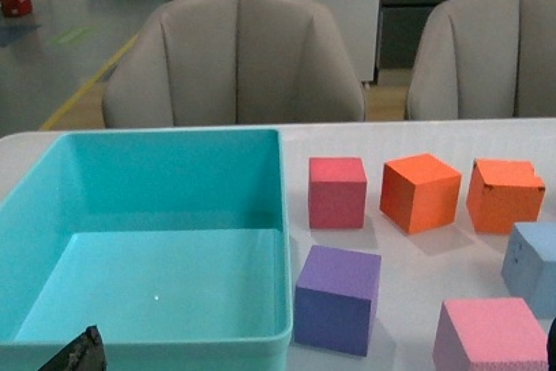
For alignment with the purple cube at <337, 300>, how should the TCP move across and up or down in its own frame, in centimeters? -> 4.8 cm right / 19.3 cm down.
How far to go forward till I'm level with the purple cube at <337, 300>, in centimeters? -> 24.0 cm.
